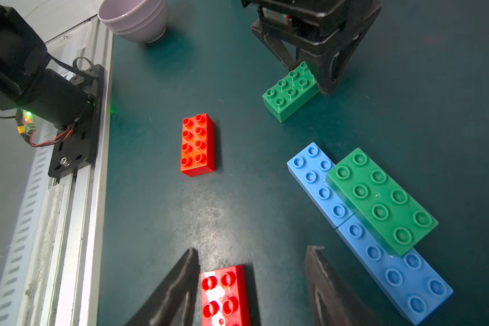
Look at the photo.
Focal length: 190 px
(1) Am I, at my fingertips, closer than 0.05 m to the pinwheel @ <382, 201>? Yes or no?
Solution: No
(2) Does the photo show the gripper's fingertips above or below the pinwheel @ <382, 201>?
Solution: Below
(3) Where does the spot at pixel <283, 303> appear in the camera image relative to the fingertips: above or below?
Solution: Below
